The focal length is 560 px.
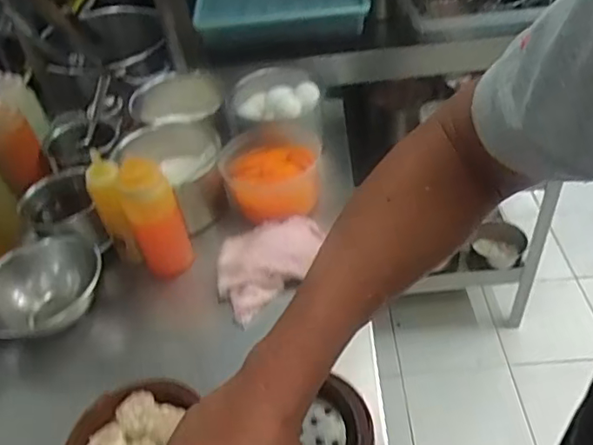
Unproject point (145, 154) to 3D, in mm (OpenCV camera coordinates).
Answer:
(-228, -103, 847)

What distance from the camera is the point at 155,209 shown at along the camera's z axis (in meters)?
0.705

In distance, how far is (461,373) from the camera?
1.525 meters

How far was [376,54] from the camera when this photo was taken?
1.051m

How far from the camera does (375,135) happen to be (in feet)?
4.942

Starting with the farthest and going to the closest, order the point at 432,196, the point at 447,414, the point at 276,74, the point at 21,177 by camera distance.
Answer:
1. the point at 447,414
2. the point at 276,74
3. the point at 21,177
4. the point at 432,196

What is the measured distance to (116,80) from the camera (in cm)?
104.3

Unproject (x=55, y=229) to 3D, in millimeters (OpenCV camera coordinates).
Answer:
(-324, 10, 753)

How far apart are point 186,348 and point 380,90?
2.661ft

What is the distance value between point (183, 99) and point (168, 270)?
1.225ft

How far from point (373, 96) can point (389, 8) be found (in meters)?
0.223

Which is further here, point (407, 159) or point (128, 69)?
point (128, 69)

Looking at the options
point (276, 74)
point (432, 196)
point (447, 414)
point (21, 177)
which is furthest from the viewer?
point (447, 414)

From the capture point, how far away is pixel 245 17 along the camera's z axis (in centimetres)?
103.7

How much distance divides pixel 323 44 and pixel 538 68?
795mm

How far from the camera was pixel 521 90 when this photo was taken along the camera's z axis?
32.3 centimetres

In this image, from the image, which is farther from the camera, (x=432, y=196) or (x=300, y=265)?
(x=300, y=265)

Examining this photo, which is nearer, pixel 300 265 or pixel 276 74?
pixel 300 265

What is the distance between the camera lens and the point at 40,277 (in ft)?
2.417

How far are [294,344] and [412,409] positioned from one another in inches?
47.12

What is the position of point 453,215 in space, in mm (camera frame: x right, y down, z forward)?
(114, -5, 402)

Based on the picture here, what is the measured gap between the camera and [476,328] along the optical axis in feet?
5.209

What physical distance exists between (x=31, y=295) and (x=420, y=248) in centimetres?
55.5
